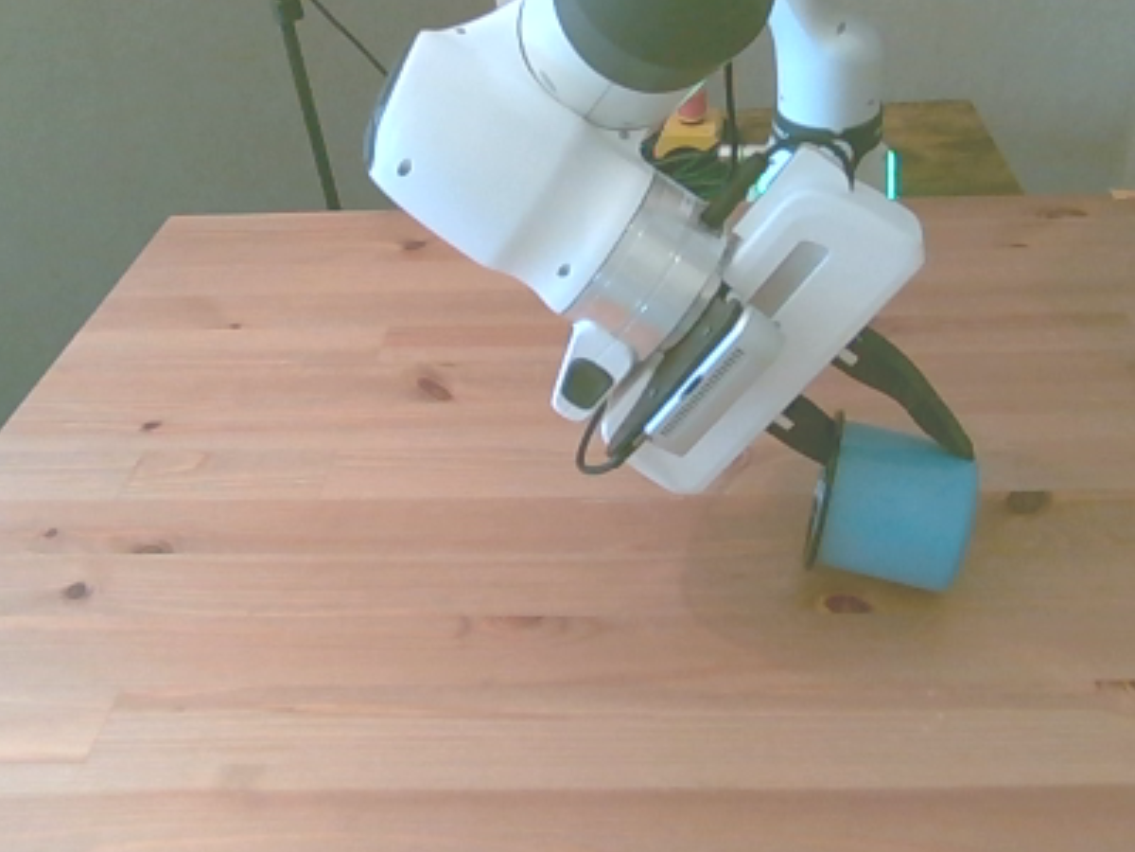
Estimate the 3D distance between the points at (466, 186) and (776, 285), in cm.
15.3
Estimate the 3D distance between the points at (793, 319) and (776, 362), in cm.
2.7
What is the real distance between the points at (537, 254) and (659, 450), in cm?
14.0
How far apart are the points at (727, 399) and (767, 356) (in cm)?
3.4
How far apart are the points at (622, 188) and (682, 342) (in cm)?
8.1
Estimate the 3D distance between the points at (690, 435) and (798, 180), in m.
0.155
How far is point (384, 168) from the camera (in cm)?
50.7
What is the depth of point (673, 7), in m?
0.455
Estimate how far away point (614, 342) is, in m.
0.532
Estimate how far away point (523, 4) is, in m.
0.548
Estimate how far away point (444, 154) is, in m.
0.493
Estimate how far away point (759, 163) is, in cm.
51.1
